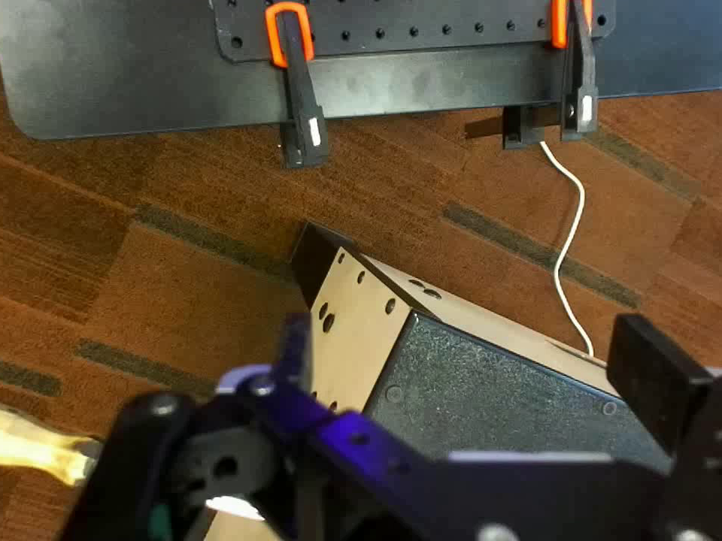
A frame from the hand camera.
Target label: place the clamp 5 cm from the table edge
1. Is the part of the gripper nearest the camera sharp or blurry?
Blurry
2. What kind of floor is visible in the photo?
Brown patterned carpet with dark stripes
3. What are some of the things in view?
Two clamps, a white cable, a wooden panel with holes, a black tabletop
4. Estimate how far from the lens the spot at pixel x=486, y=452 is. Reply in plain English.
I'd say 42.7cm.
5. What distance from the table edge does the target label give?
5 cm
